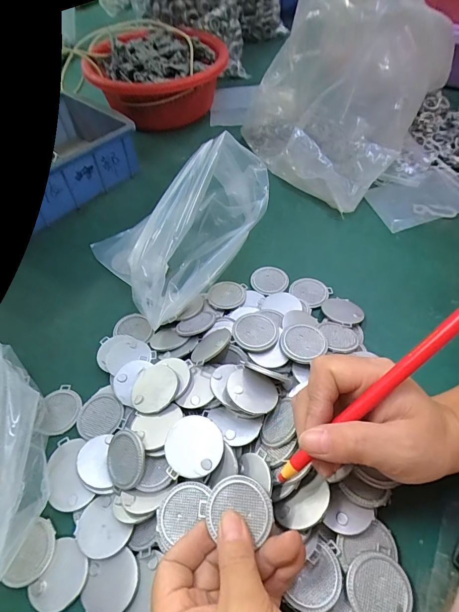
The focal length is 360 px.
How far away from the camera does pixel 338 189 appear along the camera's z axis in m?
0.458

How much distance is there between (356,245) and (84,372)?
1.083 ft

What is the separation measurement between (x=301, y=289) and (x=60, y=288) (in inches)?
10.65

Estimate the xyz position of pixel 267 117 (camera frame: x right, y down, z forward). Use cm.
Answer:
(5.6, -27.5, 53.2)

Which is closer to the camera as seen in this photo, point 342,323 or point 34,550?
point 34,550

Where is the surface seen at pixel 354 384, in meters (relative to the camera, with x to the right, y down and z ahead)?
(0.071, 0.045, 0.207)

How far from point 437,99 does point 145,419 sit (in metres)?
0.618

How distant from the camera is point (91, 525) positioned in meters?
0.258

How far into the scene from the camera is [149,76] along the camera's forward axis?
21.43 inches

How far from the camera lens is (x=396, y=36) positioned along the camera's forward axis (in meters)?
0.422

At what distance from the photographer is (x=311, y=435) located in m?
0.204

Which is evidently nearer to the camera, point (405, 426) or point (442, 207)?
point (405, 426)

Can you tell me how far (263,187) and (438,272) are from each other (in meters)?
0.218

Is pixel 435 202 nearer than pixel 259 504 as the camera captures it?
No

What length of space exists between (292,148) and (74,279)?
32.9cm

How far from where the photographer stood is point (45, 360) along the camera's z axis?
0.353 meters

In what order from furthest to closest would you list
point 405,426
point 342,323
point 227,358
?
point 342,323 → point 227,358 → point 405,426

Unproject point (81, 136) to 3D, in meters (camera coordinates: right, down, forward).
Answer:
(-0.238, -0.272, 0.585)

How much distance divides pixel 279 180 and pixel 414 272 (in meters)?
0.221

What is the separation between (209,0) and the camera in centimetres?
63.1

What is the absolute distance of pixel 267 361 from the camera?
1.028 feet

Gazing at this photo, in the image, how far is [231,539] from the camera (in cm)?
20.6

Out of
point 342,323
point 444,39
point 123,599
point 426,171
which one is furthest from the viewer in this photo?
point 426,171
